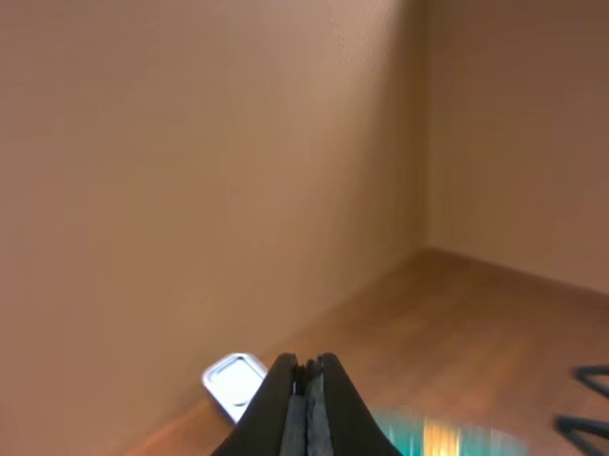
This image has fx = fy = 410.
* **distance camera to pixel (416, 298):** 963 mm
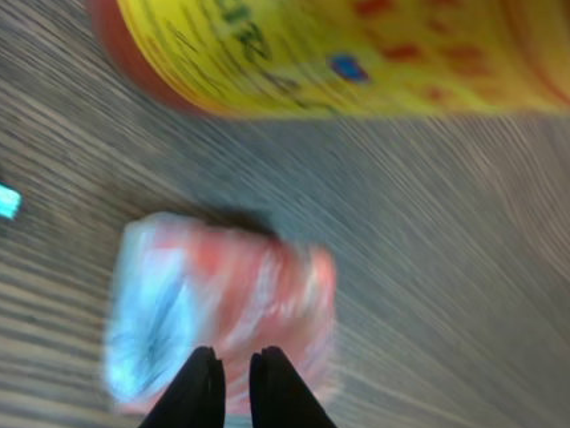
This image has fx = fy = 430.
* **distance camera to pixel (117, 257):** 142 mm
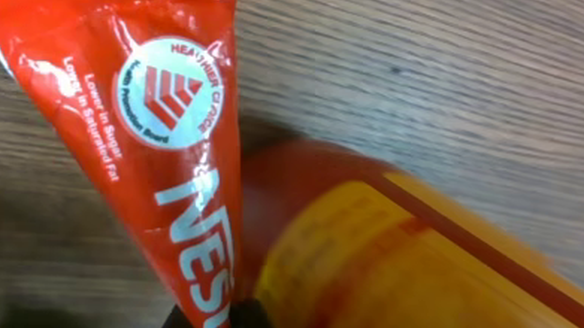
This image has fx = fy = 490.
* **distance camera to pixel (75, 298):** 141 mm
